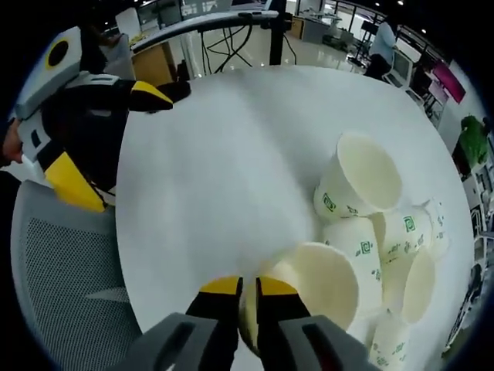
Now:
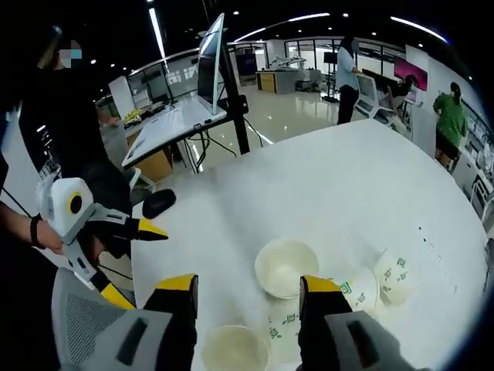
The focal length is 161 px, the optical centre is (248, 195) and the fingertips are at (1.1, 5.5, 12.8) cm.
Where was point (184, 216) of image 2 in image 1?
[202, 107]
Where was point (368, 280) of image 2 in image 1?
[426, 222]
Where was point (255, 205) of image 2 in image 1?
[294, 109]
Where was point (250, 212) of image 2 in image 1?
[289, 114]
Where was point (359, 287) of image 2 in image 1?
[420, 226]
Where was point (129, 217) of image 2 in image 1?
[121, 80]
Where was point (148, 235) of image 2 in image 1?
[146, 100]
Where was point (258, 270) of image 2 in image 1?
[342, 162]
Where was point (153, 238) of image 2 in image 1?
[154, 107]
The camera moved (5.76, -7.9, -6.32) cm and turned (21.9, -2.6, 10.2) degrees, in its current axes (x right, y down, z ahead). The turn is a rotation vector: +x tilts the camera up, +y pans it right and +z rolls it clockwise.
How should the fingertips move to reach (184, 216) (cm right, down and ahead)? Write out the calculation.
In image 1: (202, 107)
Lens distortion: too large to triangulate
Depth ≈ 33.7 cm
Right of the camera ≈ -14.2 cm
Down from the camera ≈ 4.6 cm
From the fingertips = (right, down, depth) - fingertips = (-14.2, 4.6, 33.7) - (1.1, 5.5, 12.8) = (-15.3, -0.9, 20.9) cm
Is that point where the fingertips would close? no
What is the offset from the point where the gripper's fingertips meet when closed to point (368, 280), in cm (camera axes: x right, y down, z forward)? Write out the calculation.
In image 1: (426, 222)
Lens distortion: too large to triangulate
Depth ≈ 13.6 cm
Right of the camera ≈ 14.7 cm
Down from the camera ≈ 10.4 cm
From the fingertips = (right, down, depth) - fingertips = (14.7, 10.4, 13.6) - (1.1, 5.5, 12.8) = (13.6, 4.9, 0.8) cm
Is that point where the fingertips would close? no
